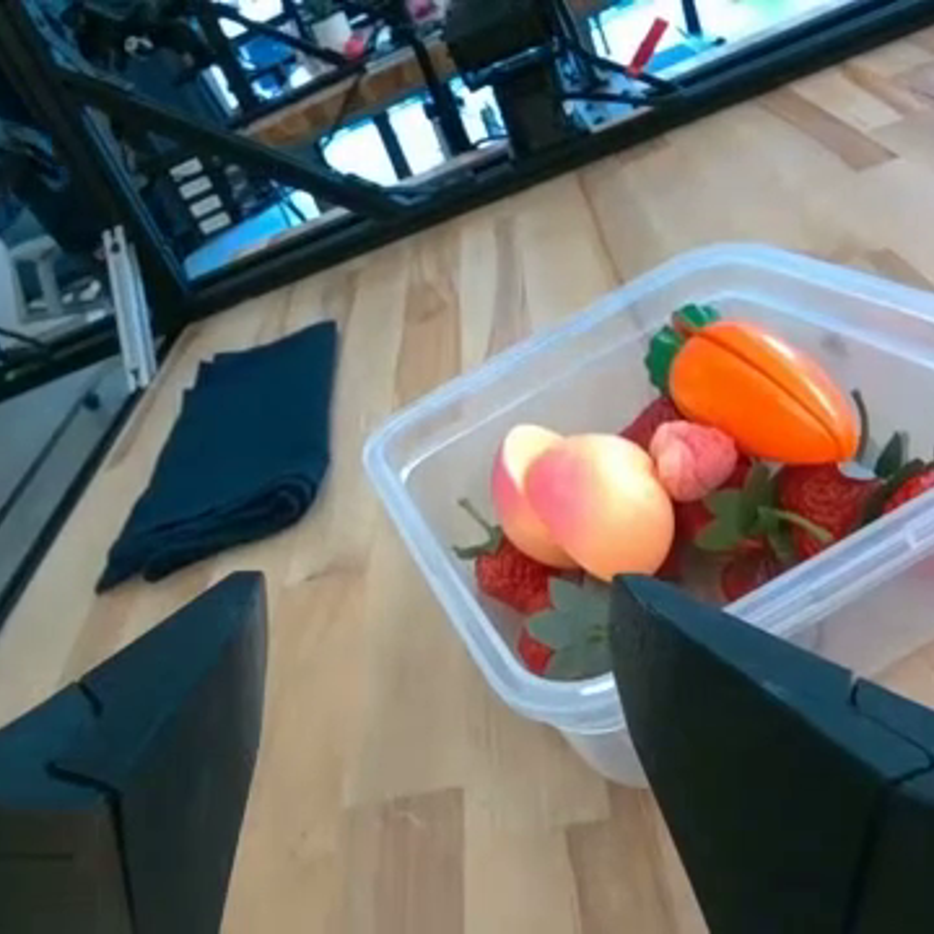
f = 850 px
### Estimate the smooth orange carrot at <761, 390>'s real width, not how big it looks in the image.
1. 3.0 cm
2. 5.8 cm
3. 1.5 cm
1.

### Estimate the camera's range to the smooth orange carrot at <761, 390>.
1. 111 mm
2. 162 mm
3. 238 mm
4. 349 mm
3.

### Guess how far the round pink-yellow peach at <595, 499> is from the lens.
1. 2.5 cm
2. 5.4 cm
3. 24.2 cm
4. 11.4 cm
3.

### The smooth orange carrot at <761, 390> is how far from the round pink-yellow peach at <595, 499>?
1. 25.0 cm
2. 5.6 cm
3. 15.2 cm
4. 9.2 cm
2.

